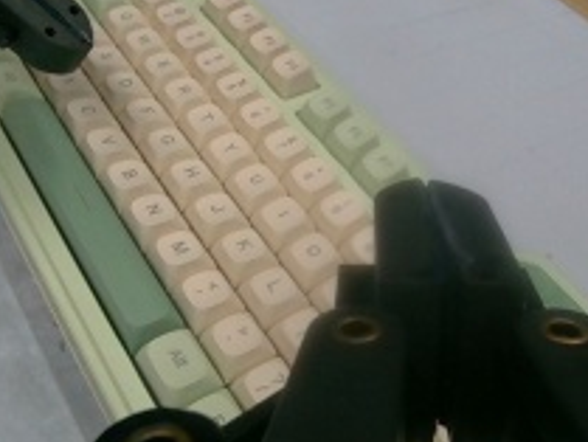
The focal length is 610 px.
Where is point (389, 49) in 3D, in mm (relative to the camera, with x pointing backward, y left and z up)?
(-356, -57, 102)

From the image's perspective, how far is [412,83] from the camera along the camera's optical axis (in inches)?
13.32

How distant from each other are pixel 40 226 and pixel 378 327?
0.174 meters

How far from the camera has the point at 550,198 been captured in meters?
0.290

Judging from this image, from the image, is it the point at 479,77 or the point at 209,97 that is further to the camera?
the point at 479,77

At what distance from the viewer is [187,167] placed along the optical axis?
23.1cm

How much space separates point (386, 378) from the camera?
6.5cm

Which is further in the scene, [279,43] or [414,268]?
[279,43]

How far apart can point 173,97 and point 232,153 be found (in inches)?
1.56

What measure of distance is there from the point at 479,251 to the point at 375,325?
0.071ft

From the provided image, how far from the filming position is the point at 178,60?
270 mm

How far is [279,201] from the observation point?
0.734 ft

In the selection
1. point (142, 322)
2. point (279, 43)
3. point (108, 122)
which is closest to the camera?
point (142, 322)

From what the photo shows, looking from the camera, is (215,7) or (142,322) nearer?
(142,322)

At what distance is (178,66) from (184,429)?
22.6cm

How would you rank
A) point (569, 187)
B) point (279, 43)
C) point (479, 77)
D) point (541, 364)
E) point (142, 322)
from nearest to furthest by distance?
point (541, 364), point (142, 322), point (279, 43), point (569, 187), point (479, 77)

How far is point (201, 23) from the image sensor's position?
29.4cm

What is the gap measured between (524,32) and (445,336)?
14.47 inches

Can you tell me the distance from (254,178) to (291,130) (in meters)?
0.027

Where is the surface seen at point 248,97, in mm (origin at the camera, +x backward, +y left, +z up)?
(-257, 18, 51)

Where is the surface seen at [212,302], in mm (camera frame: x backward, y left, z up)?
(-195, 25, -25)

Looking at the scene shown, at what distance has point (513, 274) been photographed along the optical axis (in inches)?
3.16

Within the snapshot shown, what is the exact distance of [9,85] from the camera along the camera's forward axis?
25.1 cm
